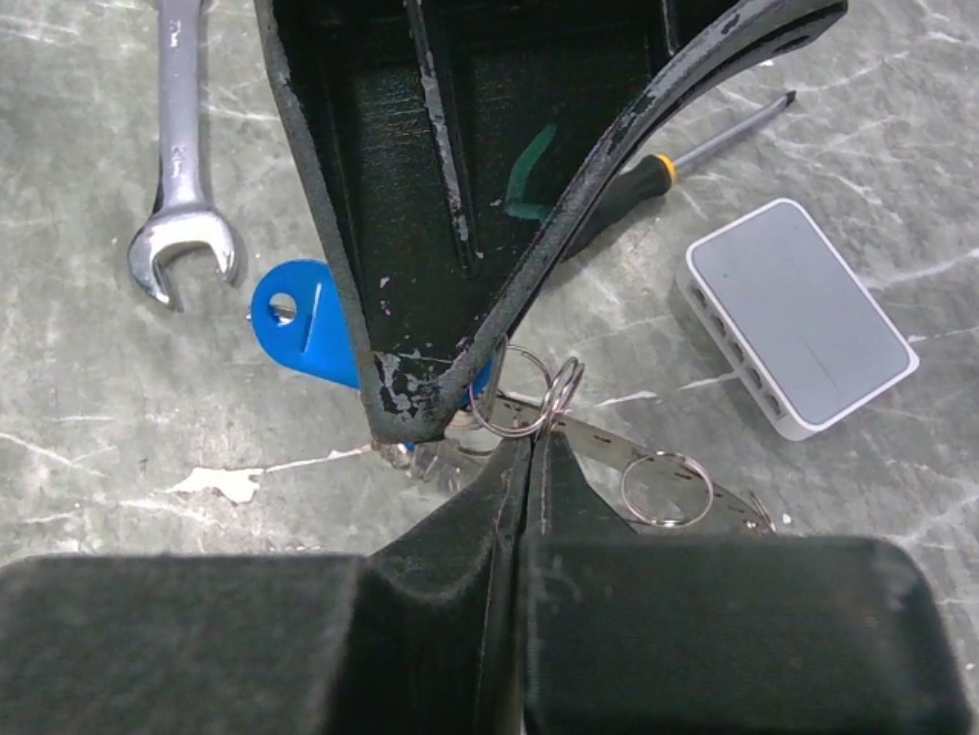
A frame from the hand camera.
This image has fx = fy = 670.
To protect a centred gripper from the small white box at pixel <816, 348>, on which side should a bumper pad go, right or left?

Right

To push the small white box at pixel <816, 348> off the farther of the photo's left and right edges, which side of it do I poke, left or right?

Right

